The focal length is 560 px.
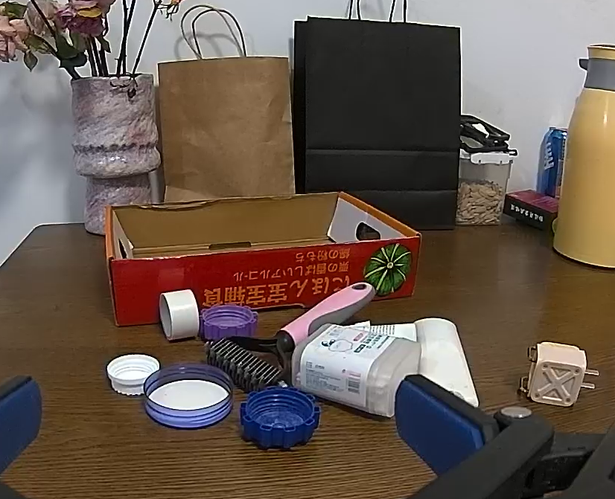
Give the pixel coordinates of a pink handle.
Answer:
[297, 332]

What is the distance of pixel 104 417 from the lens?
14.76 inches

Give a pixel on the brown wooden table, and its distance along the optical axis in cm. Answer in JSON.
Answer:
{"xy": [371, 491], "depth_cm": 32.1}

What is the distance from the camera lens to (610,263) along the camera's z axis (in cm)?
72.8

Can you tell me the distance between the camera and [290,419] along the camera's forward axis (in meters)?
0.371

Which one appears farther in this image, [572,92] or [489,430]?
[572,92]

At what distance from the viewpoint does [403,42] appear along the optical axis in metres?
0.803

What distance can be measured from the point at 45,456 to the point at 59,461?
13mm

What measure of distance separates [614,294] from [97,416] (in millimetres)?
615

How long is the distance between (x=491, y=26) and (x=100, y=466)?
0.951 meters

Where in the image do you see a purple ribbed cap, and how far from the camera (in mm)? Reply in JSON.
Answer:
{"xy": [228, 322], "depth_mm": 495}

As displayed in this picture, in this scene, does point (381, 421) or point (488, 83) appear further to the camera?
point (488, 83)

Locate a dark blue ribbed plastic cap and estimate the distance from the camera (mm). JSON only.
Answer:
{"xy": [278, 417], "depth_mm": 371}

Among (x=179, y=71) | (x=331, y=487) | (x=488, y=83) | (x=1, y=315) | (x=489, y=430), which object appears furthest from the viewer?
(x=488, y=83)

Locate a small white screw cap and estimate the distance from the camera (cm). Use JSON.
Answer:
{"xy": [133, 372], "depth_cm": 40.7}

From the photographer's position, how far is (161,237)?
2.391 feet

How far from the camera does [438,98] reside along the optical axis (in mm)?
832

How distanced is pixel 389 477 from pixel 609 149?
58.6 centimetres

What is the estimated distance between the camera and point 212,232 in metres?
0.751

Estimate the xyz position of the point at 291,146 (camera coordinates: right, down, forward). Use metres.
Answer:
(-0.023, -0.161, 0.860)

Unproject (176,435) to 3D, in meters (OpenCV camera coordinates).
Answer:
(-0.088, 0.130, 0.365)

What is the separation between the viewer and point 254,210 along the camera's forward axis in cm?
76.2
